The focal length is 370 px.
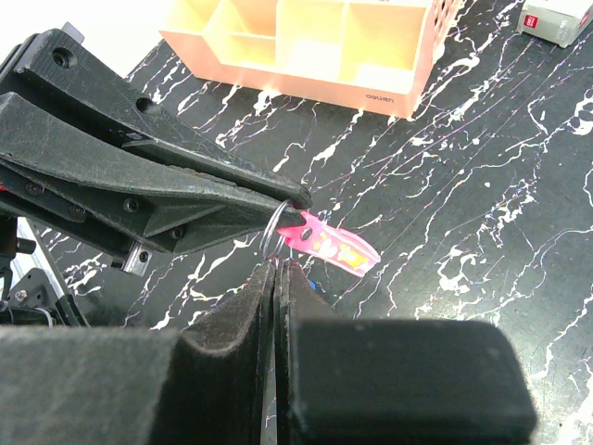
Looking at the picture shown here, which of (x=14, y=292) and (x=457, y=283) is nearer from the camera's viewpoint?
(x=457, y=283)

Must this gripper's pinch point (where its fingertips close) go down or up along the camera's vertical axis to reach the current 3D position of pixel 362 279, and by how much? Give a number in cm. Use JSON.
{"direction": "down", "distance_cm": 3.5}

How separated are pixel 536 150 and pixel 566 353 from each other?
18.2cm

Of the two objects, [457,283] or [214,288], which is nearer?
[457,283]

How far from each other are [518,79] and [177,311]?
0.44m

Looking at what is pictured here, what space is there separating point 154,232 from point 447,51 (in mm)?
391

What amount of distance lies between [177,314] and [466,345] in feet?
1.35

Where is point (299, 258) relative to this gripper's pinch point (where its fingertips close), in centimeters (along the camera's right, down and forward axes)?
(1.1, 1.7, 23.2)

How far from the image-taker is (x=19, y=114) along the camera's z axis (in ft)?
0.41

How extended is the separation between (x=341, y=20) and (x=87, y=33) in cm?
40.9

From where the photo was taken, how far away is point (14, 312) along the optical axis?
0.40 m

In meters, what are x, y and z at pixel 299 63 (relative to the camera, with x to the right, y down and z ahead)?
(0.003, -0.199, 0.446)

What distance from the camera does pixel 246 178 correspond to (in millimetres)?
157

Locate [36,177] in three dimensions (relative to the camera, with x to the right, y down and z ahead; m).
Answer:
(-0.098, -0.018, 0.136)

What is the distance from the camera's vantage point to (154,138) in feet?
0.49

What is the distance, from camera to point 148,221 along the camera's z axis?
178mm

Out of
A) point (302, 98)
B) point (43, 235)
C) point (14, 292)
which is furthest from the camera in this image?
point (43, 235)

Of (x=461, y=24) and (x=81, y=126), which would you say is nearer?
(x=81, y=126)

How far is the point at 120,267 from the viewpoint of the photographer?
0.19m

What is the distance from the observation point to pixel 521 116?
35.7 centimetres

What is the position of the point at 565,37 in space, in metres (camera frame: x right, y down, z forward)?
(0.266, -0.187, 0.358)

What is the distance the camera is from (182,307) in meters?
0.41

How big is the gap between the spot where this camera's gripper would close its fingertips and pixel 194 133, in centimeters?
6.7

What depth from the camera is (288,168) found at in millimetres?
424

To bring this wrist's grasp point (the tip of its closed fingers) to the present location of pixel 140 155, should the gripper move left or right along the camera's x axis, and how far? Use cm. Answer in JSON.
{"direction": "left", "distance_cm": 5.8}

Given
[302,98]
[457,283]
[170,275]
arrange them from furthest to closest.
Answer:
[302,98] → [170,275] → [457,283]
